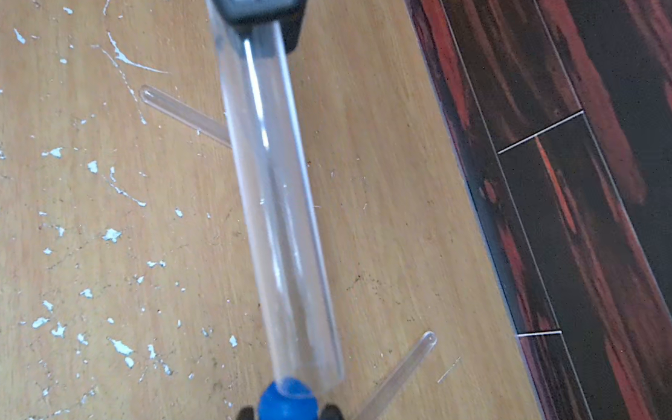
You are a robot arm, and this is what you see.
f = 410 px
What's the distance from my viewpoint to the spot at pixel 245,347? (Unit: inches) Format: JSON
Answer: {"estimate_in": 12.5}
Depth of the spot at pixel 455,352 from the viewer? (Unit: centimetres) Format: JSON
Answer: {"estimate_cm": 47.8}
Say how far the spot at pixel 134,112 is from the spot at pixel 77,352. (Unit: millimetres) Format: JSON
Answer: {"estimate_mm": 176}
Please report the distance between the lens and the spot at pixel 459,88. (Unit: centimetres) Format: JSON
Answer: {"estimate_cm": 62.0}
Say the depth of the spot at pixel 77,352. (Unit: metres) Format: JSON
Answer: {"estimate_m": 0.241}
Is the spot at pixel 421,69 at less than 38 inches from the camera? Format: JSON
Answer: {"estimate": true}
